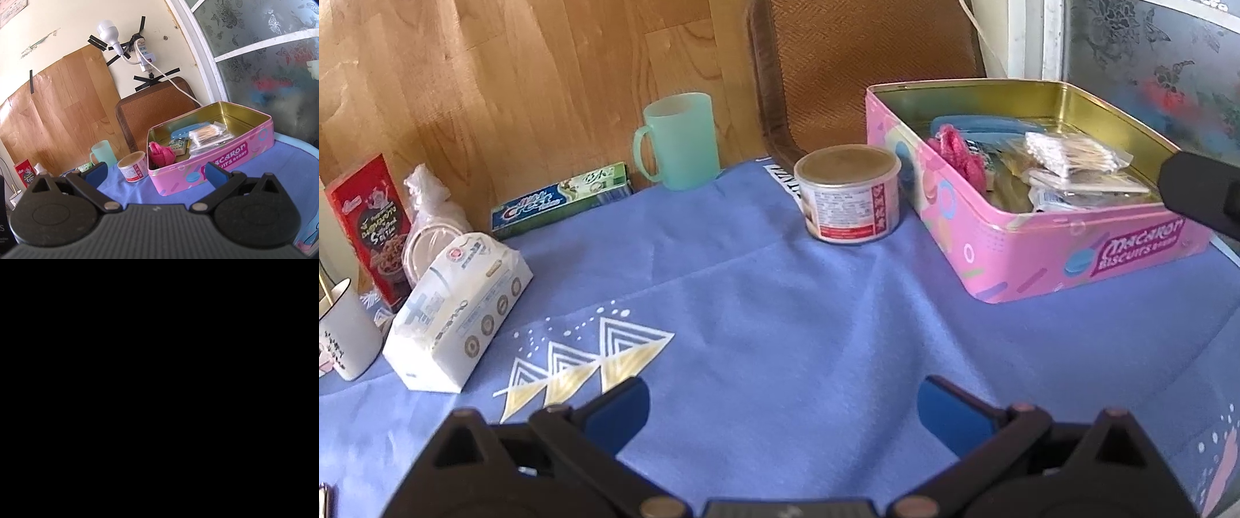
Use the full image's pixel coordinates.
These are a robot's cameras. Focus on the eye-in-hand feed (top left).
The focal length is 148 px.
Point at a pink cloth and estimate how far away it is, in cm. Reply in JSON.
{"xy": [161, 152], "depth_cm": 36.5}
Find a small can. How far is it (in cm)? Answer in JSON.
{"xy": [133, 168], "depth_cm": 36.5}
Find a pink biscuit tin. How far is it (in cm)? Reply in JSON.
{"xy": [229, 159], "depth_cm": 25.8}
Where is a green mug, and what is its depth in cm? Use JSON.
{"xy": [102, 154], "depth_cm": 55.1}
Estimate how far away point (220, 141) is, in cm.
30.5
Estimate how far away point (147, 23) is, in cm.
60.5
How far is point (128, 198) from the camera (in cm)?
30.2
